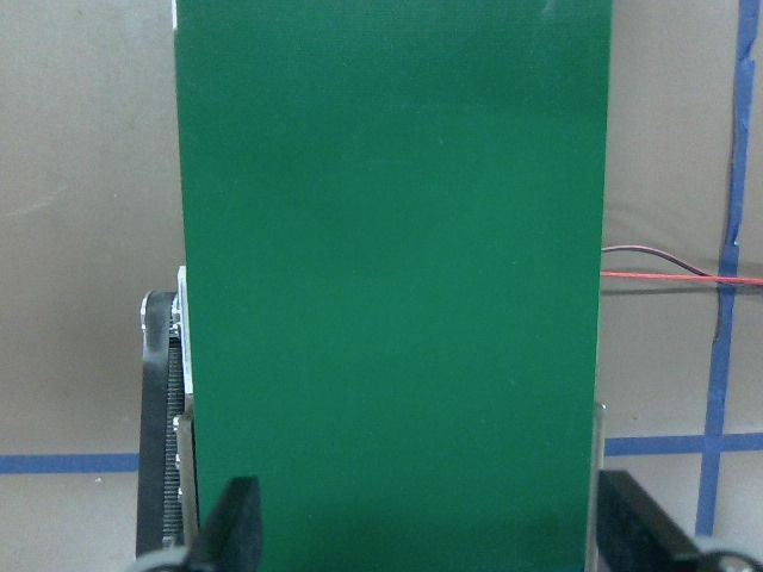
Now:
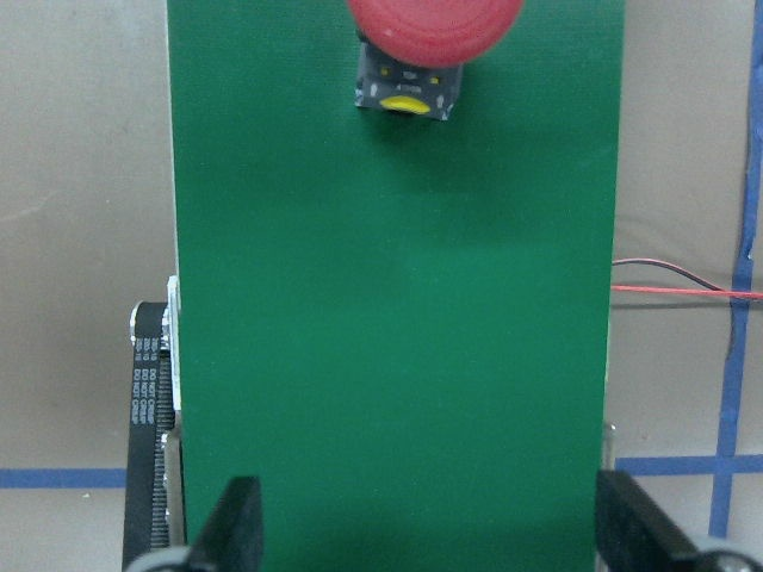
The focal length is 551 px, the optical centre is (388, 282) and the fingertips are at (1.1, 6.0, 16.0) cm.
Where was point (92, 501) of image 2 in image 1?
[104, 485]
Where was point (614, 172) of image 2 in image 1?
[603, 162]
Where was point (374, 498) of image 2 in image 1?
[374, 489]
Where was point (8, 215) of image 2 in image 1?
[19, 209]
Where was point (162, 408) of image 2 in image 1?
[173, 391]
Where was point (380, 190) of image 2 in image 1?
[379, 184]
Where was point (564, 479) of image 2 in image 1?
[557, 468]
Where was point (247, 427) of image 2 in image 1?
[255, 414]
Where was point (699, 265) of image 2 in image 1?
[686, 251]
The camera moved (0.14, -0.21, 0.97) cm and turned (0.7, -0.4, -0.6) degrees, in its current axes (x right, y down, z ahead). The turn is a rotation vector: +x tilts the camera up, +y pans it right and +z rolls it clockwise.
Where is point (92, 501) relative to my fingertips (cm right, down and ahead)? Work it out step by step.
Match in image 1: (104, 485)
Lens distortion: small
With the camera's turn undone = (104, 485) rotated by (-0.7, 0.4, 0.6) degrees = (105, 489)
Parallax in x = 105 − 92 = 13 px
Pixels from centre = 105 − 388 = -283 px
Depth = (focal length × move right − pixels from centre × move ahead) / parallax = (551 × 0.14 − (-283) × 0.97) / 13 = (77.14 − (-274.51)) / 13 = 351.65 / 13 = 27.0 cm
Right of the camera = (x − centre x) × depth / focal length = (92 − 388) × 27.0 / 551 = -14.5 cm
Down from the camera = (y − centre y) × depth / focal length = (501 − 282) × 27.0 / 551 = 10.7 cm
Offset = (right, down, depth) − fingertips = (-14.5, 10.7, 27.0) − (1.1, 6.0, 16.0) = (-15.6, 4.7, 11.0) cm
Would the fingertips close on that exact spot? no
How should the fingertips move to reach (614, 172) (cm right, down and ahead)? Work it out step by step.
Match in image 1: (603, 162)
Lens distortion: small
With the camera's turn undone = (603, 162) rotated by (-0.7, 0.4, 0.6) degrees = (608, 171)
Parallax in x = 608 − 614 = -6 px, too small to triangulate
Depth by eye ≈ 18.3 cm
Right of the camera = (x − centre x) × depth / focal length = (614 − 388) × 18.3 / 551 = 7.5 cm
Down from the camera = (y − centre y) × depth / focal length = (172 − 282) × 18.3 / 551 = -3.7 cm
Offset = (right, down, depth) − fingertips = (7.5, -3.7, 18.3) − (1.1, 6.0, 16.0) = (6.4, -9.7, 2.3) cm
Would the fingertips close on that exact spot? no
